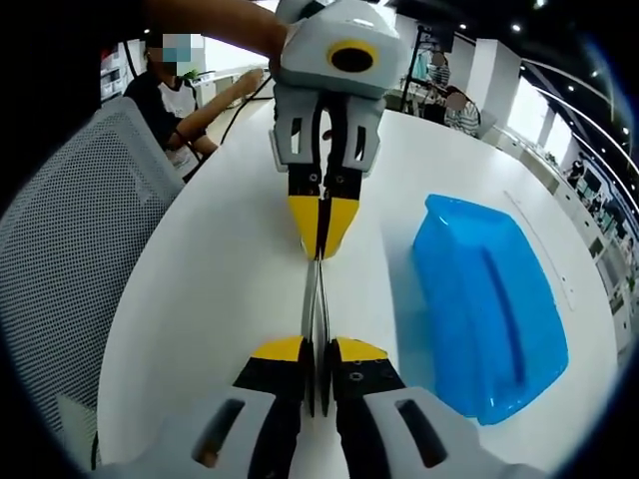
Range to pixel (x=309, y=335)?
Answer:
12.5cm
Depth-wise, pixel (x=450, y=157) or pixel (x=313, y=375): which comes first?
Answer:
pixel (x=313, y=375)
Camera-to-pixel (x=281, y=286) range?
Answer:
14.7cm
How far into the scene is pixel (x=255, y=397), counting from the camera?
Answer:
5.2cm
Checking: how far is pixel (x=232, y=355) from pixel (x=450, y=157)?
Answer:
50.2cm
Estimate depth: pixel (x=468, y=261).
Answer:
17.4cm
Judging from the image, how far is pixel (x=468, y=261) from pixel (x=255, y=397)?
Answer:
21.1cm
